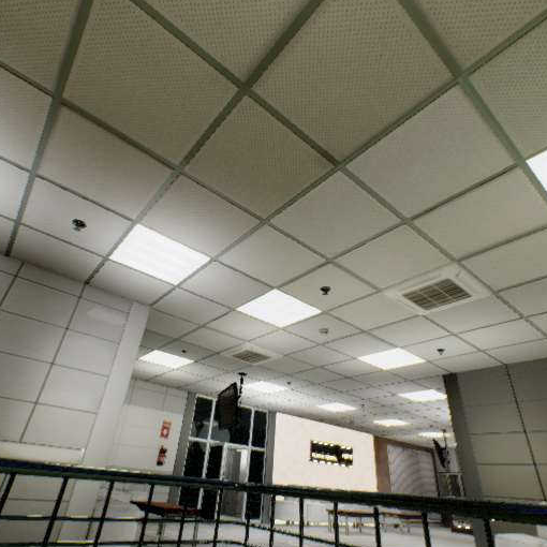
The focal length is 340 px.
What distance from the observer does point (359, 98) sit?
93.8 inches

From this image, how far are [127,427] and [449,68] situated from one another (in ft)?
33.8

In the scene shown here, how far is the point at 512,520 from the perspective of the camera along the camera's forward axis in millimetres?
1288

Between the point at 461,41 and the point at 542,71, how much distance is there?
23.1 inches

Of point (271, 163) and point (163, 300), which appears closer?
point (271, 163)

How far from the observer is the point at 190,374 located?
9017 mm

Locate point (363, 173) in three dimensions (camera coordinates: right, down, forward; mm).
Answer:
(764, -861, 2946)

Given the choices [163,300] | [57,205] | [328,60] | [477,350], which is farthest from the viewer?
[477,350]

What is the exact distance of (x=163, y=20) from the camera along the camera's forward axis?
2.05 metres

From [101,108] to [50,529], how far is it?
2.68 meters

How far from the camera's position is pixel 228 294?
5008 millimetres

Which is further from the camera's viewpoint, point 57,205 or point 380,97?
point 57,205

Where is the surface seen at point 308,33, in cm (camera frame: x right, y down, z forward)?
(21, -145, 206)

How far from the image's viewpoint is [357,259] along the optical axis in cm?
404

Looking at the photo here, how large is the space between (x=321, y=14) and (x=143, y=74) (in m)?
1.23

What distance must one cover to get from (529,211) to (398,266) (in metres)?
1.35

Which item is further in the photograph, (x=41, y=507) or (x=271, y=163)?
(x=41, y=507)

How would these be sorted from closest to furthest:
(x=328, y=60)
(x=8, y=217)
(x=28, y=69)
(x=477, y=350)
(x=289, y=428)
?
(x=328, y=60) < (x=28, y=69) < (x=8, y=217) < (x=477, y=350) < (x=289, y=428)

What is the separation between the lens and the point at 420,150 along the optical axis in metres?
2.72

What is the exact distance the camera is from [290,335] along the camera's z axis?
6.19m

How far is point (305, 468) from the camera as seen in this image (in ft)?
41.3

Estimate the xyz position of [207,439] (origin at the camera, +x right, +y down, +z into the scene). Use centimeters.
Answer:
(-206, 513, 1066)

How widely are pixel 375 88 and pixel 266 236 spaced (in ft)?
6.08
